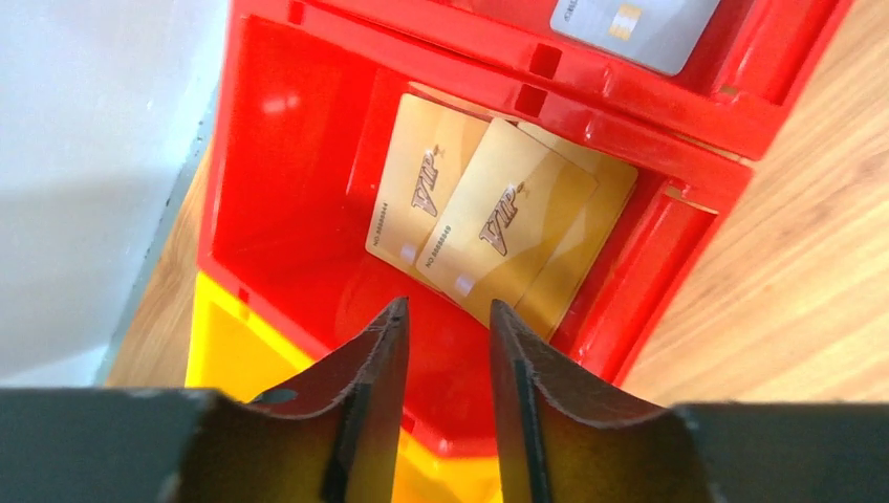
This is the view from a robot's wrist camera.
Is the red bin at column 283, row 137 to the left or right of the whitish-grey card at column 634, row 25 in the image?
Left
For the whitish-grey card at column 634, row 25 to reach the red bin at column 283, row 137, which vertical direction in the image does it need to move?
Down
